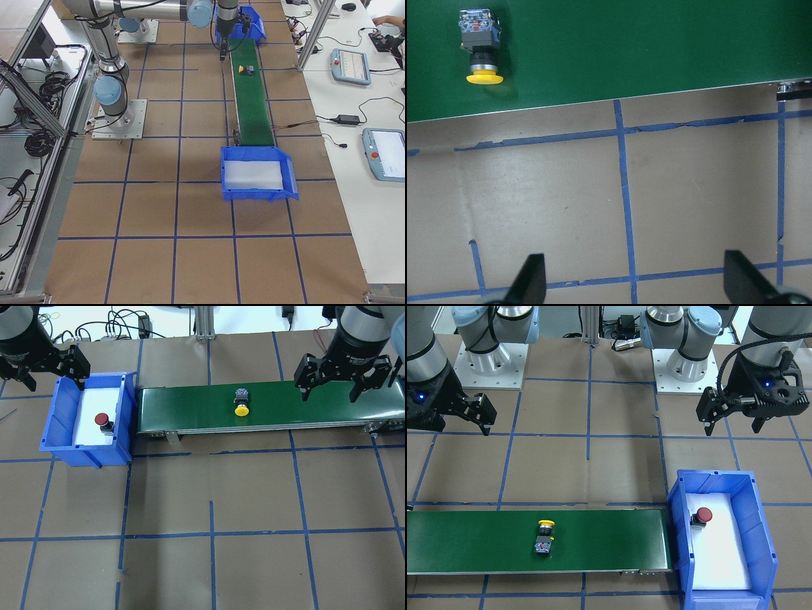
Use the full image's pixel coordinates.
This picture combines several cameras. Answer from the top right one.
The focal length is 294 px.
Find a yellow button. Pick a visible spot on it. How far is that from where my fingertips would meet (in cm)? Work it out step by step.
Where the fingertips would meet: pixel (632, 257), depth ≈ 16.0 cm
Yellow button: pixel (483, 57), depth ≈ 33.7 cm
Ahead = object depth - fingertip depth = 33.7 - 16.0 = 17.7 cm
Right of the fingertips ≈ -15.8 cm
Down from the fingertips ≈ -16.6 cm
Total distance = √(ahead² + right² + down²) = √(17.7² + (-15.8)² + (-16.6)²) = 29.0 cm
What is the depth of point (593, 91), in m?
0.355
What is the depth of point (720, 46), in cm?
34.8
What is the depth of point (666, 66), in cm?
35.1
